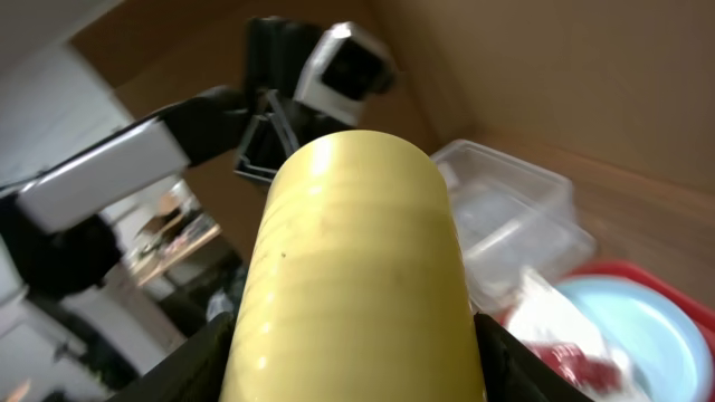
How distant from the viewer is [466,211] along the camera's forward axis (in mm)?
719

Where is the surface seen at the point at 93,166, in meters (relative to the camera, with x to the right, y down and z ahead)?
(-0.249, -0.032, 0.343)

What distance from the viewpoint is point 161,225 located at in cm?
191.9

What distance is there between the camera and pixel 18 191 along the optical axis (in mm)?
347

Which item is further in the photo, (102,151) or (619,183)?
(619,183)

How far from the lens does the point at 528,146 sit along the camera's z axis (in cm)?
78.1

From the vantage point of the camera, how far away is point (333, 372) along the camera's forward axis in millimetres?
69

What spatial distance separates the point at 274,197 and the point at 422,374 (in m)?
0.065

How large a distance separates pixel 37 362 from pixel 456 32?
291.2 cm

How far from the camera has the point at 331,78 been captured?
260 millimetres

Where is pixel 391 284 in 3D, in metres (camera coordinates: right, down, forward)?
(0.008, 0.019, 0.081)

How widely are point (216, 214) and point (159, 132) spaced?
0.667 meters

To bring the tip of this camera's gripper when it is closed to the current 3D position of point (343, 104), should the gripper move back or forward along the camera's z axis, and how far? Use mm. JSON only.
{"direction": "forward", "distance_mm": 179}

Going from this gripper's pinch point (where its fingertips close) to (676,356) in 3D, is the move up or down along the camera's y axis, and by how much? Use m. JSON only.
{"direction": "down", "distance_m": 0.113}

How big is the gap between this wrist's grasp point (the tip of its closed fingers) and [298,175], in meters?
0.047

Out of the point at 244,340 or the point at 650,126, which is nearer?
the point at 244,340

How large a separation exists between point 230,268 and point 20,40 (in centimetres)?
169.5

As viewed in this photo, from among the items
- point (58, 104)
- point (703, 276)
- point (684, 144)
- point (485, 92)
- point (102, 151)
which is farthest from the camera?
point (58, 104)

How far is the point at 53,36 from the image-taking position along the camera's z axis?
198.5 cm

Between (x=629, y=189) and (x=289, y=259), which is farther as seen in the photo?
(x=629, y=189)

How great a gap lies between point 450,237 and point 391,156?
0.029 metres

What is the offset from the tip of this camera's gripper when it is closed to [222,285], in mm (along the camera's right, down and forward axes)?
(-771, 468, 2033)

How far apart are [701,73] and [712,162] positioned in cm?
12.4

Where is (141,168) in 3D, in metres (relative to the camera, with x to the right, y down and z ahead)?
(-0.204, -0.031, 0.346)

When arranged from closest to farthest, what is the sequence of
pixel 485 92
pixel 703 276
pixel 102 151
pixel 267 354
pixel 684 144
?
pixel 267 354 < pixel 102 151 < pixel 703 276 < pixel 684 144 < pixel 485 92

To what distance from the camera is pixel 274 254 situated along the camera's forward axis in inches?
3.63

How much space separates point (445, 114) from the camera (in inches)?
39.48
